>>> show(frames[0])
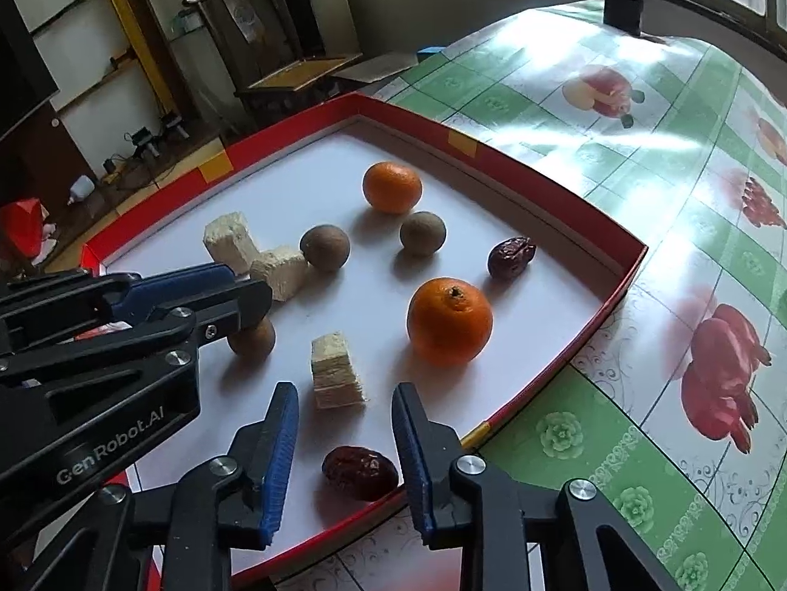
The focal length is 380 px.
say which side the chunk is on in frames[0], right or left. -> left
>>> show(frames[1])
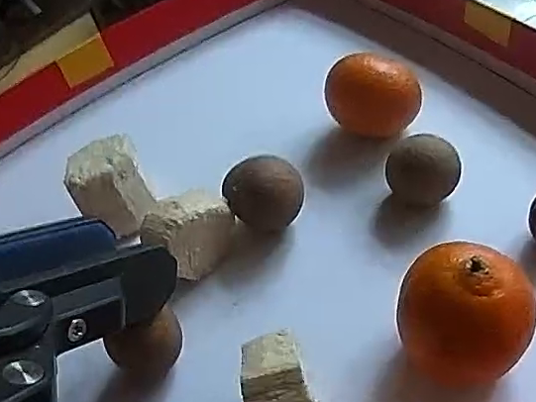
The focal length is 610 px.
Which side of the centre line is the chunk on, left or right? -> left
